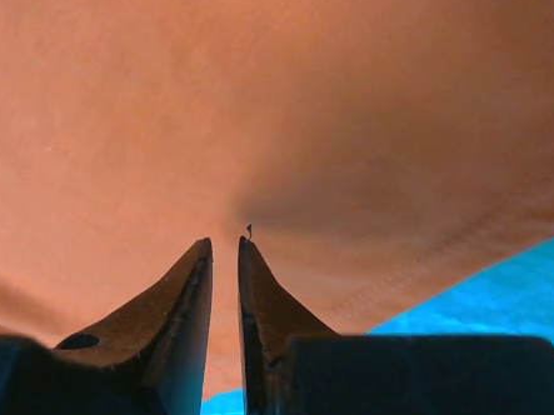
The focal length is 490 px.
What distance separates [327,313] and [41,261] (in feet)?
0.391

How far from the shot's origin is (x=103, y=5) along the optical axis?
0.111m

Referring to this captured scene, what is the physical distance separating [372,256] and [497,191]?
0.153 ft

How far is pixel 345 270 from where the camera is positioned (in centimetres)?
18.0

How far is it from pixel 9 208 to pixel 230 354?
0.408 ft

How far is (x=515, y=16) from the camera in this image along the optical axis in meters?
0.106

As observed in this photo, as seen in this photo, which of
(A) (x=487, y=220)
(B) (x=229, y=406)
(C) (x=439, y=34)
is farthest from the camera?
(B) (x=229, y=406)

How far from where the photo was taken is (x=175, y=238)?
17.6 cm

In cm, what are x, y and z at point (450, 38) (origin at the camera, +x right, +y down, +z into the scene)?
(3.8, -3.8, 11.0)

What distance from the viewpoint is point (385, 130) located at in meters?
0.131

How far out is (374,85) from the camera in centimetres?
12.1

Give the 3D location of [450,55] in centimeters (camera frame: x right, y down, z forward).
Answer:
(3.9, -3.5, 11.3)

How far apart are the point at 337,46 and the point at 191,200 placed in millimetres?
71

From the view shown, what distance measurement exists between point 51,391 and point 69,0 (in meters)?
0.100

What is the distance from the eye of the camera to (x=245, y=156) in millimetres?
143

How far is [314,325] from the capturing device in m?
0.086

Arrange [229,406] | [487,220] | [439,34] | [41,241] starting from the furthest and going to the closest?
[229,406] > [41,241] > [487,220] > [439,34]

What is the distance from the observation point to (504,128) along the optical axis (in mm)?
127

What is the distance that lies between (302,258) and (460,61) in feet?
0.286

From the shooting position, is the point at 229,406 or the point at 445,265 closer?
the point at 445,265

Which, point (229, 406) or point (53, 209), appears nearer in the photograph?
point (53, 209)

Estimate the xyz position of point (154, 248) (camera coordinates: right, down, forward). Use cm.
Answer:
(-4.6, 1.5, 18.2)

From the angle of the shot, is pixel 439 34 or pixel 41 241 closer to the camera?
pixel 439 34
